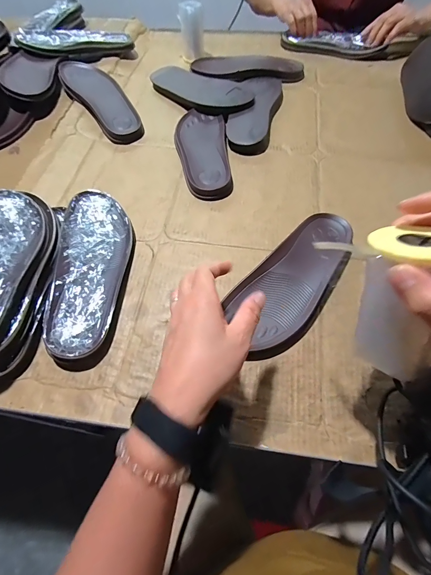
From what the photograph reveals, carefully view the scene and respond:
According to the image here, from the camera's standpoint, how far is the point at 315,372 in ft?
1.16

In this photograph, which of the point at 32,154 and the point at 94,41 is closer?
the point at 32,154

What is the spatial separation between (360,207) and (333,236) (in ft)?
0.30

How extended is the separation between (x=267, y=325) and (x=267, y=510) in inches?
30.85

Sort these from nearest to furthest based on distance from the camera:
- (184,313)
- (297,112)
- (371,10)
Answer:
(184,313), (297,112), (371,10)

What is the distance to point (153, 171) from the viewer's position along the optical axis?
540mm

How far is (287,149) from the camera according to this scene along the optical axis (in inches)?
22.26

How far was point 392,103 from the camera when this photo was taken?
634 mm

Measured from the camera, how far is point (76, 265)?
15.67 inches

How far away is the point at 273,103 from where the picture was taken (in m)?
0.61

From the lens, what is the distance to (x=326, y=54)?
2.444 ft

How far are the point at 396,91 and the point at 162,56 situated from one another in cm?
56.0

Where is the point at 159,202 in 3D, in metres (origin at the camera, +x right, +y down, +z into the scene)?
(-0.092, -0.140, 0.495)

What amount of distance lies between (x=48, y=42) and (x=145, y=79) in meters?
0.22

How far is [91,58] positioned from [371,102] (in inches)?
25.47

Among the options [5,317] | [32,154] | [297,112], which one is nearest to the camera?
[5,317]

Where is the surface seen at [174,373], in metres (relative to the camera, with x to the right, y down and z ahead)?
(-0.030, 0.064, 0.223)

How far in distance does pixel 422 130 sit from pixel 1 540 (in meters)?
1.50

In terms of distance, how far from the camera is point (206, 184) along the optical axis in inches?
19.73

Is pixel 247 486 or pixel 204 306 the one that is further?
pixel 247 486

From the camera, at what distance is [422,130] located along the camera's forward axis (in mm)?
592

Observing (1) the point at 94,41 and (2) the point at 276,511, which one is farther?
(2) the point at 276,511

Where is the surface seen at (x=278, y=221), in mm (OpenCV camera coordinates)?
(98, -103, 466)
